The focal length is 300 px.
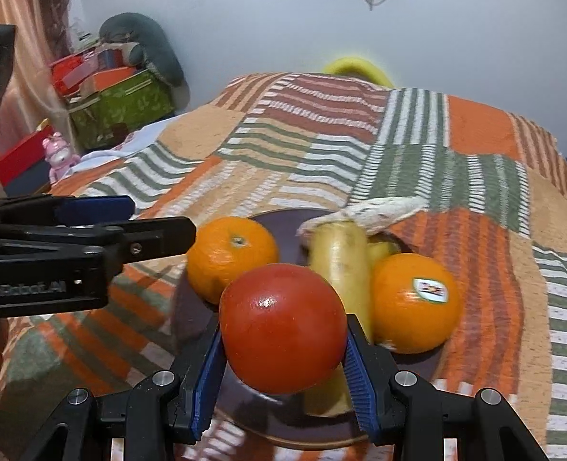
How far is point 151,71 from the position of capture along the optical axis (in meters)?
1.283

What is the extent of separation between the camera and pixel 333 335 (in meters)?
0.089

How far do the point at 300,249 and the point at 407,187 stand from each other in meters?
0.152

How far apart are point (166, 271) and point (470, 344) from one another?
0.246 m

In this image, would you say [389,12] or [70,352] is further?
[389,12]

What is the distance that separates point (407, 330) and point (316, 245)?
70 mm

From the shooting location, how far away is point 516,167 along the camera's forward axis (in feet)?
0.931

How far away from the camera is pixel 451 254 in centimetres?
22.6

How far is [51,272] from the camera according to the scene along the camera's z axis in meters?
0.070

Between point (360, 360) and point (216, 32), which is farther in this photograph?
point (216, 32)

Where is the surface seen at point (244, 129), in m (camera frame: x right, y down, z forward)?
(-0.057, -0.148, 0.416)

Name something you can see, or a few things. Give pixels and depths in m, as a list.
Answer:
- tomato (283,326): 0.085 m

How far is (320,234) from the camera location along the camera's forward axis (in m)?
0.165

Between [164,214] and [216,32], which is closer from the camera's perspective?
[164,214]

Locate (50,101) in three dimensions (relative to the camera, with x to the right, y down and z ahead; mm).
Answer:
(-1266, -738, 1132)

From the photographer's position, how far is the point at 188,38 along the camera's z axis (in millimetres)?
1215

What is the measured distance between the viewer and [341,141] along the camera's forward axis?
0.383 meters

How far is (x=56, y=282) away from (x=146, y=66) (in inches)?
63.49
